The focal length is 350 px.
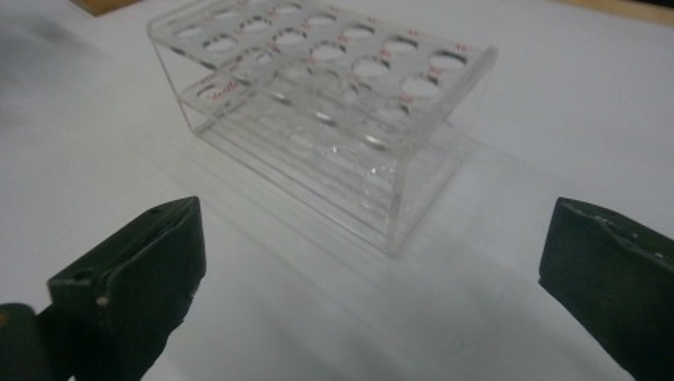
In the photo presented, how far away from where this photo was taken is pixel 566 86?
25.2 cm

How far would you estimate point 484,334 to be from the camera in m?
0.144

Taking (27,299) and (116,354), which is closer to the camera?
(116,354)

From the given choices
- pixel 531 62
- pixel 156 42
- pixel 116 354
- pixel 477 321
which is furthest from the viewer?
pixel 531 62

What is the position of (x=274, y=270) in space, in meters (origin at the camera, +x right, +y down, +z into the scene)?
(-0.030, 0.039, 0.165)

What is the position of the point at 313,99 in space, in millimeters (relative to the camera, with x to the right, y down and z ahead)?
(-9, -36, 137)

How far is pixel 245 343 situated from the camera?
0.470 feet

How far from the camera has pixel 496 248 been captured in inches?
6.69

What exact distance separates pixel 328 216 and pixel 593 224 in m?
0.127

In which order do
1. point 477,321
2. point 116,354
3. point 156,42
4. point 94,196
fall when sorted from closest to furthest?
point 116,354 → point 477,321 → point 156,42 → point 94,196

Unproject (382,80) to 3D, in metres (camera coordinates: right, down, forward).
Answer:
(0.019, -0.045, 0.142)

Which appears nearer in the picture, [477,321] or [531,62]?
[477,321]

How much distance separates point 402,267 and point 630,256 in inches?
4.09

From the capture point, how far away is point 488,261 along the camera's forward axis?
0.165 meters

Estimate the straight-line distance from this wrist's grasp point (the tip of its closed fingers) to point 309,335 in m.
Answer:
0.067

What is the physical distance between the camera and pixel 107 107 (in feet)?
0.827

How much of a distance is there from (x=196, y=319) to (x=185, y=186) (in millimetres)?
82

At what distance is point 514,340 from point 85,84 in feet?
1.096

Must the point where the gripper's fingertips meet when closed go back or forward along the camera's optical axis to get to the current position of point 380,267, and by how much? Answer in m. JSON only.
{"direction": "forward", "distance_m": 0.052}

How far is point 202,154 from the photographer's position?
21.8 centimetres

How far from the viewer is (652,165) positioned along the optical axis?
0.200 meters

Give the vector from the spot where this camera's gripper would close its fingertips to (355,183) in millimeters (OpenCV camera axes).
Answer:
(2, -10, 85)

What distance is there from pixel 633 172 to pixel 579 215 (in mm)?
169

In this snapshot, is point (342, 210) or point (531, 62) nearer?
point (342, 210)

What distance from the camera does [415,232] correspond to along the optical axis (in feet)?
0.581

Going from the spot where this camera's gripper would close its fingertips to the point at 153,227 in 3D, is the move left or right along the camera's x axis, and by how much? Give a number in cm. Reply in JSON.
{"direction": "left", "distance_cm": 4.6}

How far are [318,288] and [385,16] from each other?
0.921 feet
